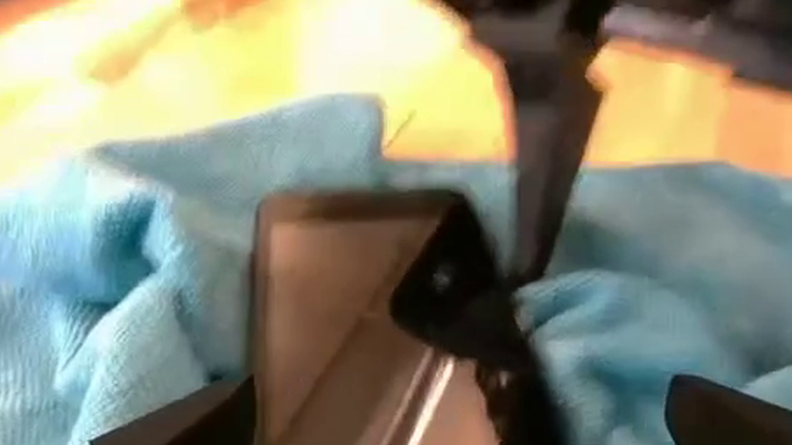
What left-right shift would put the TCP in line with the black phone @ x=356, y=358? 0.027 m to the left
What's the approach distance from the fingertips to the black phone @ x=356, y=358? 0.055 m
